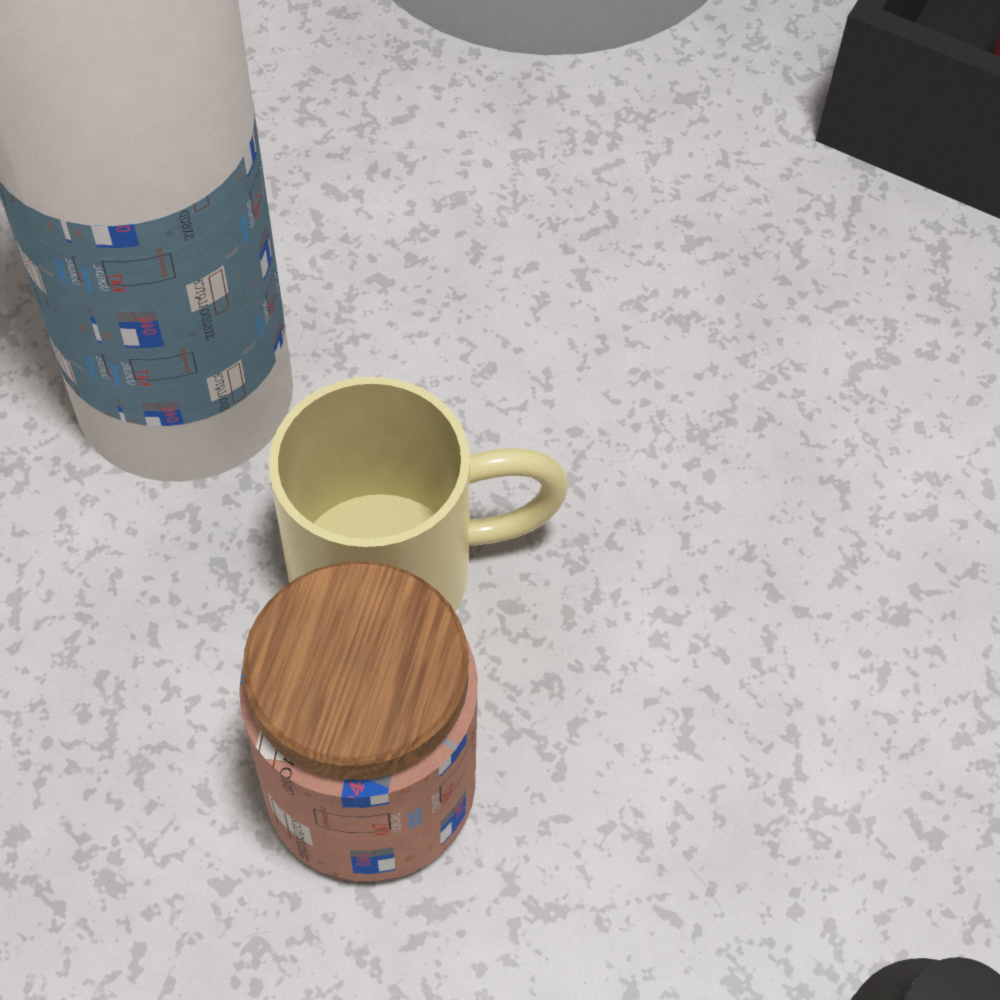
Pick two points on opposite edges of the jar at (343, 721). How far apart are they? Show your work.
Actual size ≈ 7.1 cm
Edges: (244, 721), (476, 721)
Apparent size = 476 − 244 = 232 px
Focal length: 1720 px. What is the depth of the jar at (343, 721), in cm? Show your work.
Distance = focal length × actual size / apparent size = 1720 × 7.1 / 232 = 52.6 cm
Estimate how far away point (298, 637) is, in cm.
52.3
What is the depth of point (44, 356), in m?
0.703
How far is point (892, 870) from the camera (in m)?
0.599
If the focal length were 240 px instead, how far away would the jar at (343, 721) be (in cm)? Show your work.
Distance = focal length × actual size / apparent size = 240 × 7.1 / 232 = 7.3 cm
